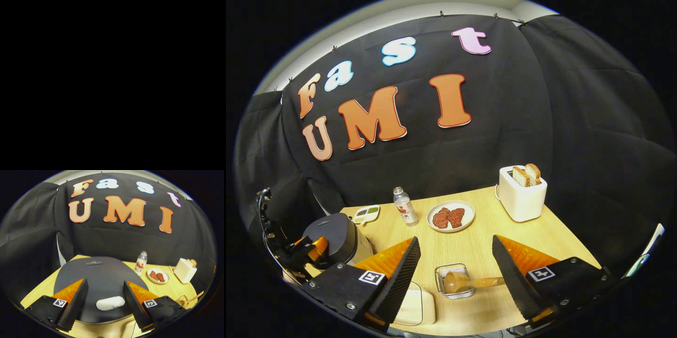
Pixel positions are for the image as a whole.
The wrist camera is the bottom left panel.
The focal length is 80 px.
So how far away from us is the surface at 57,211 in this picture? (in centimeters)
58.0 cm

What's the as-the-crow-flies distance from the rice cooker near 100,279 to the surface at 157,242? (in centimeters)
63.8 cm

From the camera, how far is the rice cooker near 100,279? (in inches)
6.3 in

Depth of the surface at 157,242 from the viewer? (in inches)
22.8 in

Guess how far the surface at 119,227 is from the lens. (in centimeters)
58.7 cm

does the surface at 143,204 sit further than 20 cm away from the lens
yep

